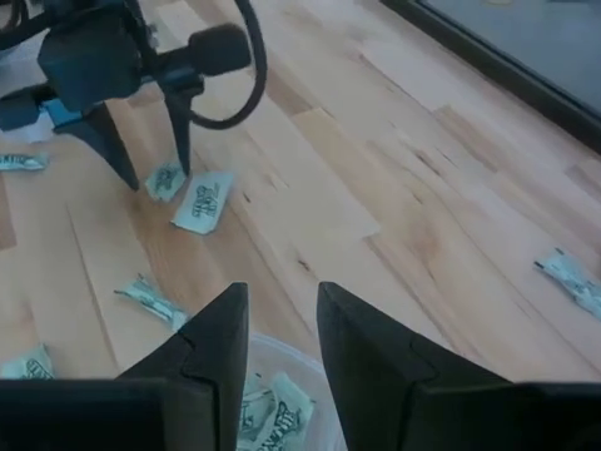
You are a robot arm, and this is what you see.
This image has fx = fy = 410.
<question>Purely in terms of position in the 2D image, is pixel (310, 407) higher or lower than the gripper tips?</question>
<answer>Pixel (310, 407) is lower in the 2D image.</answer>
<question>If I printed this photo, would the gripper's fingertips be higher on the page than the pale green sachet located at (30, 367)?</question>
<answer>Yes.</answer>
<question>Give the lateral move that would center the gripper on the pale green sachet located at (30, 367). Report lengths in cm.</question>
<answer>14.5 centimetres to the left, more or less.</answer>
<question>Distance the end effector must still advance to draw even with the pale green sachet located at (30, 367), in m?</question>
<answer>Roughly 0.111 metres ahead of the tips.</answer>
